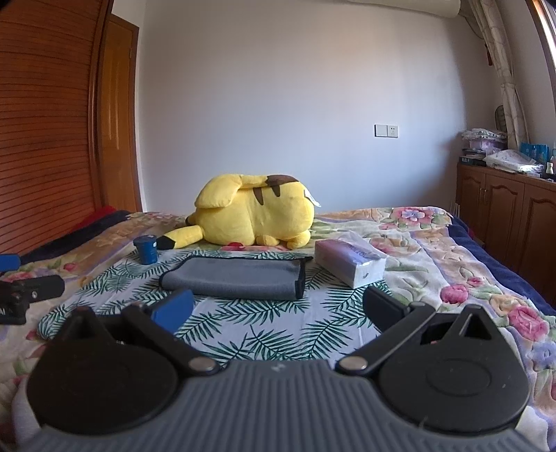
> Estimate, in the real 3D scene, the distance from the surface at <108, 82> to the surface at <347, 329>.
About 6.7 feet
> How far apart, point to point, are the surface at <212, 20> and the surface at <99, 297>?
About 6.5 feet
> What's the range from the camera to the surface at <186, 31>?
About 4.8 feet
> Tell me if the surface at <108, 82> is farther away than the surface at <99, 297>. Return a boolean.
True
> Checking: how far is the surface at <94, 129> from my camera right now?
About 2.7 feet
> How far off is the surface at <94, 129> from the surface at <186, 31>?
About 4.3 feet
> What's the depth of the surface at <212, 20> in this frame?
About 4.7 feet
> Along the viewing direction, how far away is the surface at <347, 329>?
About 1.2 feet
